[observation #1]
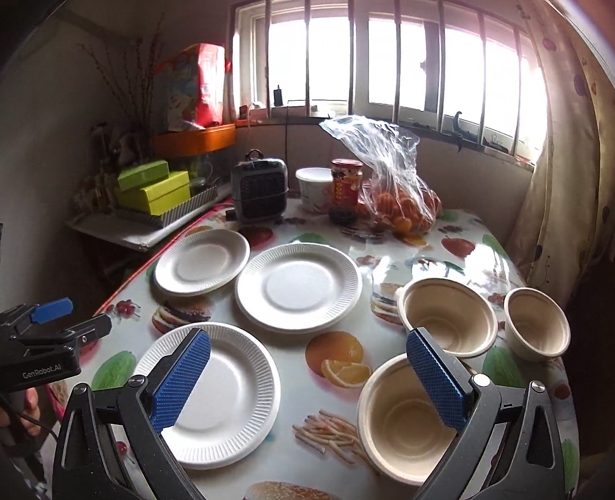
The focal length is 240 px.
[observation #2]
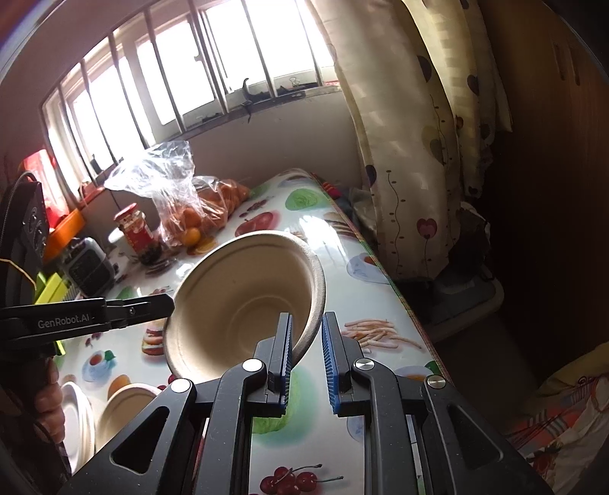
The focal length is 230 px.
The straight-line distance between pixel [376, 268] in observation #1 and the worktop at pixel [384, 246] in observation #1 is 0.076 m.
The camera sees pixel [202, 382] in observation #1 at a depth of 0.214 m.
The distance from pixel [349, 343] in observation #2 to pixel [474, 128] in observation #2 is 0.722 m.
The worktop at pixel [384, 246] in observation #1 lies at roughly 0.436 m from the camera.
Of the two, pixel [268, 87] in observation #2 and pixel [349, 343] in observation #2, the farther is pixel [268, 87] in observation #2.
